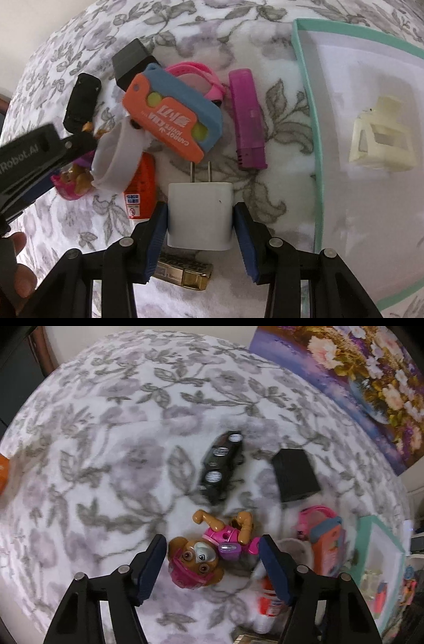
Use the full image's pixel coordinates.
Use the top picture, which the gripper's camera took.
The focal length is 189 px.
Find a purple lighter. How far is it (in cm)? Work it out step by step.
Position in the image: (249, 118)
Endpoints: (234, 121), (263, 118)
Apparent size = √((263 − 234)² + (121 − 118)²) = 29 px
Real size ≈ 2.1 cm
Depth = focal length × real size ÷ apparent size = 189 × 2.1 ÷ 29 = 13.7 cm
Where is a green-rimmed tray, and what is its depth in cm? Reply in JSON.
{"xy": [338, 196], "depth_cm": 10.5}
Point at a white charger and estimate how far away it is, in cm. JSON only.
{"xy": [200, 214], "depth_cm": 10.7}
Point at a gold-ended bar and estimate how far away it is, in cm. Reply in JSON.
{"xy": [185, 273], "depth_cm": 11.0}
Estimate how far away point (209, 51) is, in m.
0.160
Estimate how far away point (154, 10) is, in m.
0.204
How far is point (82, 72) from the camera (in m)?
0.222
